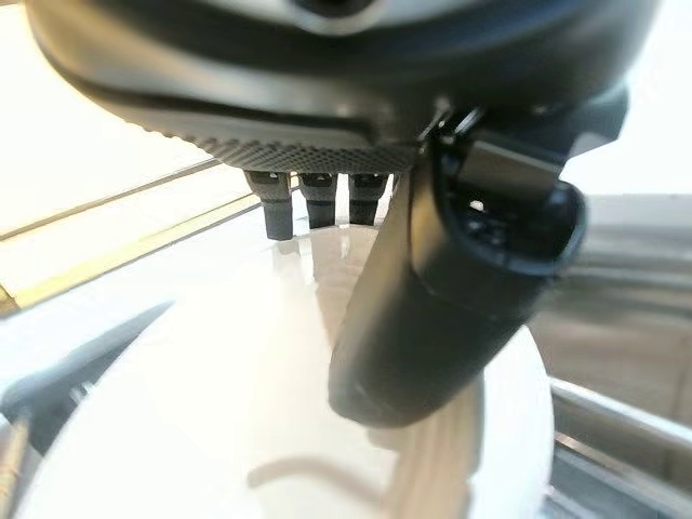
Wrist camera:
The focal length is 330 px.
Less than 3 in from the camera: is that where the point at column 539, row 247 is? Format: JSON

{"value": true}

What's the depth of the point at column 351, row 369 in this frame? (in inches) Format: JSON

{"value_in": 3.4}

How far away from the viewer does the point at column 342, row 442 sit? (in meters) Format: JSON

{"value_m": 0.130}

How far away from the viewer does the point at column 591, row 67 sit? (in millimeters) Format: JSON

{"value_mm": 44}

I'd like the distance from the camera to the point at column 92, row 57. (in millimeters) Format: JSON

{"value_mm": 43}

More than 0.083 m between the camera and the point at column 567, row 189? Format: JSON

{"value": false}

